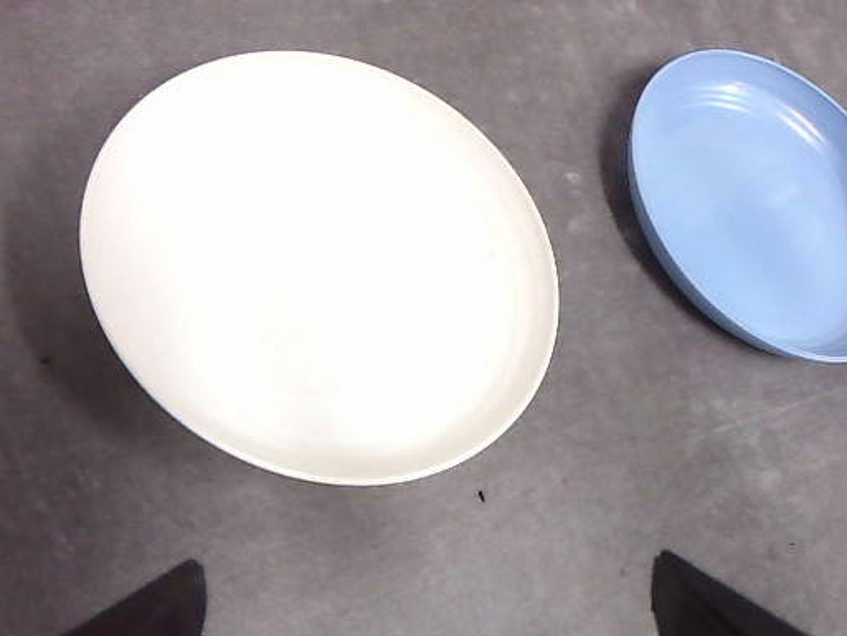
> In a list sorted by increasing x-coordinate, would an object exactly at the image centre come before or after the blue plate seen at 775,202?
Before
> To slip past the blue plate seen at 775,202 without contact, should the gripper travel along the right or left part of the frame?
Left
